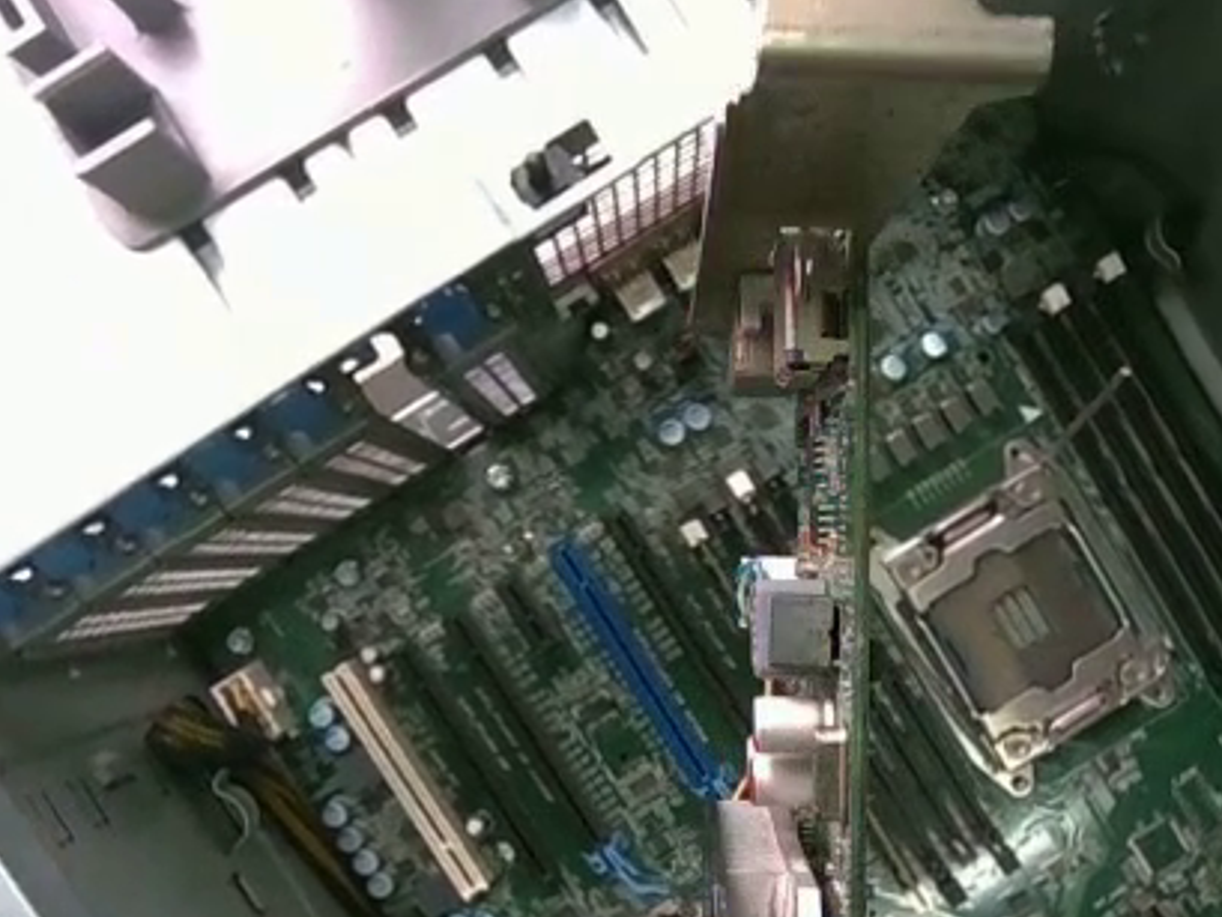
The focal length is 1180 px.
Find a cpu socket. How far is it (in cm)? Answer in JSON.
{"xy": [1017, 616], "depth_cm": 38.6}
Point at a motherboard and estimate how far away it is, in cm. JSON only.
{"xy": [512, 685], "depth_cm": 38.4}
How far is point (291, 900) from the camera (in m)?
0.351
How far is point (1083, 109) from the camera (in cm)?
35.4
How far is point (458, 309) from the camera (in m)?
0.269
